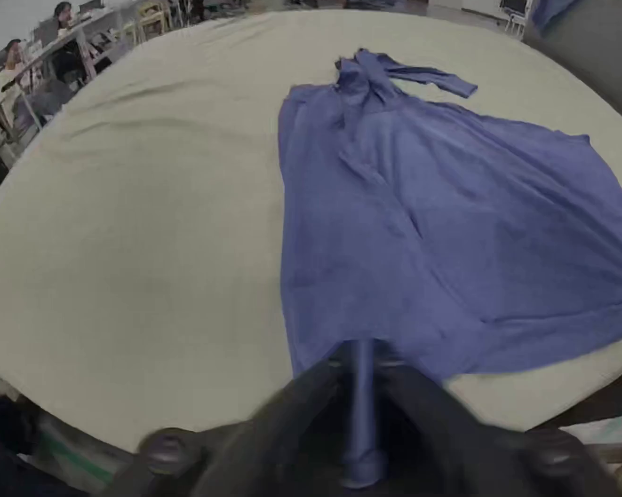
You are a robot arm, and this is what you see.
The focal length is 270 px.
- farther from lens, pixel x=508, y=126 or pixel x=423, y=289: pixel x=508, y=126
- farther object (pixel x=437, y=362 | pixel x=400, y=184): pixel x=400, y=184
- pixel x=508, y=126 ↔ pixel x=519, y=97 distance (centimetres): 19.4
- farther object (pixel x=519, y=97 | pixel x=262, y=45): pixel x=262, y=45
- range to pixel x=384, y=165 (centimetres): 26.6
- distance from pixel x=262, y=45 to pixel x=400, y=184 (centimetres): 60.6
